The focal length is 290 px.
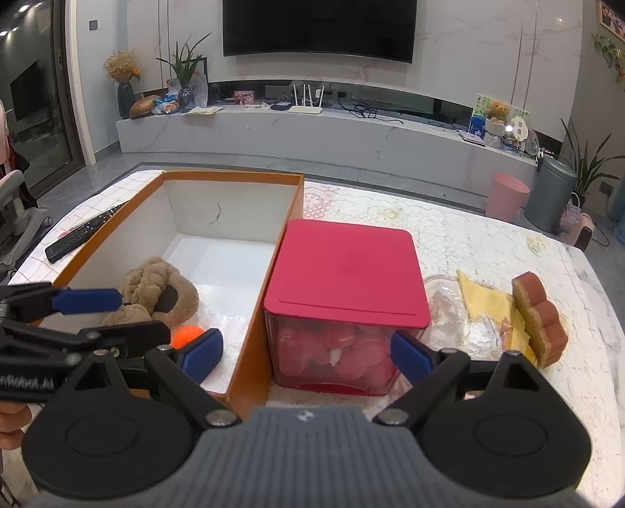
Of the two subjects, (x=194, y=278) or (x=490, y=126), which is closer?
(x=194, y=278)

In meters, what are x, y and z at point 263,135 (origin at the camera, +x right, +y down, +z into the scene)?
(-0.273, -0.807, 1.694)

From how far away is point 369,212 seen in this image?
1.710 feet

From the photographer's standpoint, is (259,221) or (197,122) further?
(197,122)

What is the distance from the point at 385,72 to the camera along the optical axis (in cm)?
146.0

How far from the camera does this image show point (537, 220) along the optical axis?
4.328ft

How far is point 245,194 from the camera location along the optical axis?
1.263ft

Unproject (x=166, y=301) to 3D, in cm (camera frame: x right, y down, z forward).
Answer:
(-14.8, 3.8, 28.3)

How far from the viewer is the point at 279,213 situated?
0.40 meters

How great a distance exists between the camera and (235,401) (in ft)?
0.52

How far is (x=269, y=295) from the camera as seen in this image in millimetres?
207

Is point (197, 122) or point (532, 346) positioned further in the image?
point (197, 122)

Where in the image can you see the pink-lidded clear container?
[346, 266]

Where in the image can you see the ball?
(188, 334)

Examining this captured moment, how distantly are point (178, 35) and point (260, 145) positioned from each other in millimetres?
1184

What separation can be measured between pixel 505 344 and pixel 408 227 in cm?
28.2

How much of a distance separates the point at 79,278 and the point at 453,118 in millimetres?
1982

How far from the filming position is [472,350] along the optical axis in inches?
9.19

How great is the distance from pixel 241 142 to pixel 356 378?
1.82 m

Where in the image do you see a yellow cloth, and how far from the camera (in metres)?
[484, 301], 0.331 metres

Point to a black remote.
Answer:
[82, 235]

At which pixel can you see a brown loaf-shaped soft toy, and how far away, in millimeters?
(537,317), 257 millimeters
